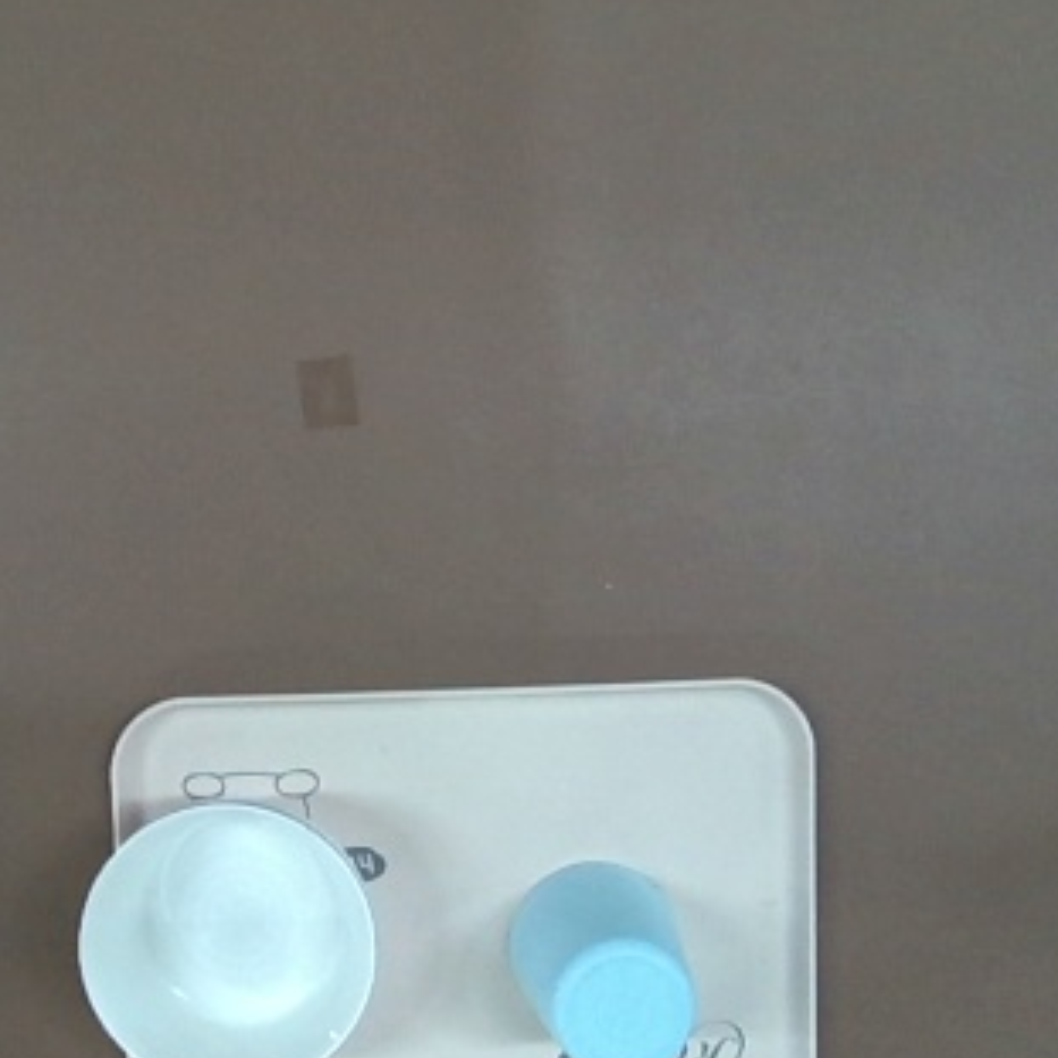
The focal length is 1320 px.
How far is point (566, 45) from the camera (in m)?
0.56
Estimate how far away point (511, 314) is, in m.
0.57
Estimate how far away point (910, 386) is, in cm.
56.9
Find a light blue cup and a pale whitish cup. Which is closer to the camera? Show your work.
Light blue cup: pixel (597, 954), depth ≈ 50.6 cm
Pale whitish cup: pixel (226, 930), depth ≈ 57.0 cm
Compare the depths: 50.6 < 57.0
Closer: light blue cup
